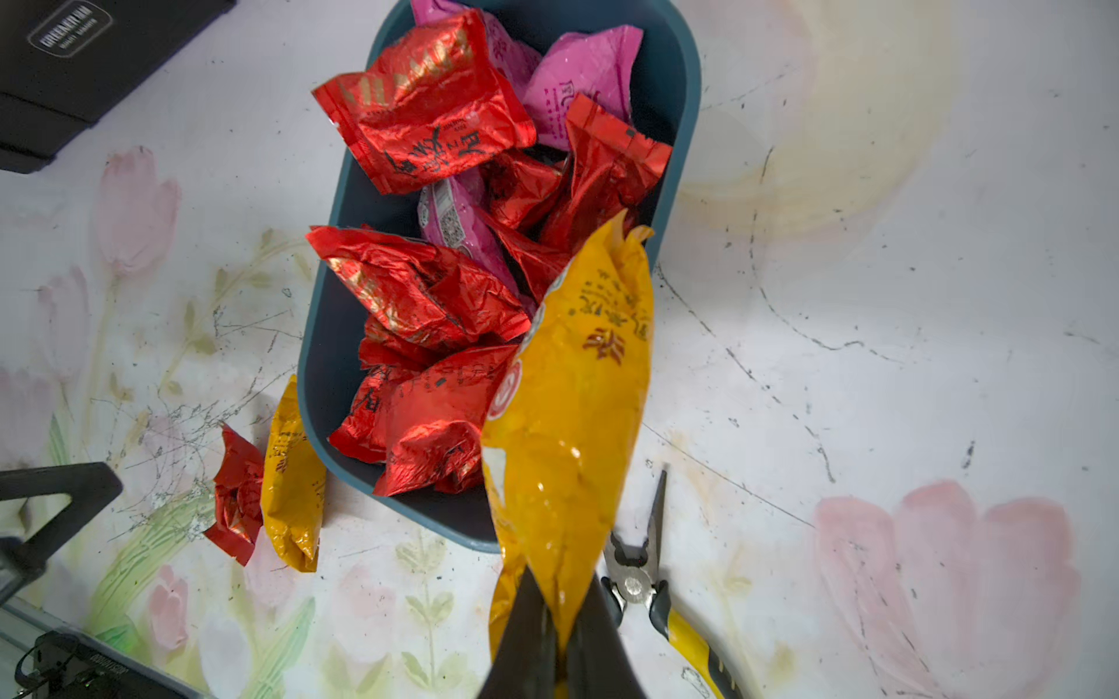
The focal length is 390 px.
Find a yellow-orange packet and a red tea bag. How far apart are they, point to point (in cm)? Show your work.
Yellow-orange packet: pixel (293, 489), depth ≈ 24.1 cm
Red tea bag: pixel (425, 115), depth ≈ 18.0 cm
Gap in the image plane ≈ 20.8 cm
Depth gap = 24.1 - 18.0 = 6.1 cm
Straight-line distance = sqrt(gap in the image plane^2 + depth gap^2) = sqrt(20.8^2 + 6.1^2) = 21.7 cm
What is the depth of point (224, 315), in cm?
31.8
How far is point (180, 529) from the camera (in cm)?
33.1
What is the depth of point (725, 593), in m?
0.217
